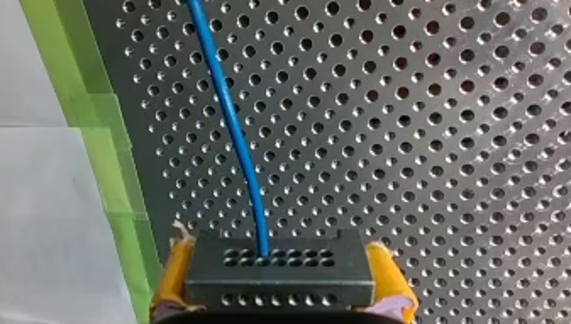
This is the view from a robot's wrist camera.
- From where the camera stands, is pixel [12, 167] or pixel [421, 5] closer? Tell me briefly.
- Pixel [421, 5] sits closer.
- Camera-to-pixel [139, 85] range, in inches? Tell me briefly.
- Close to 15.2 inches.
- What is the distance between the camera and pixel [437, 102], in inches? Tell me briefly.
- 13.6 inches or so.
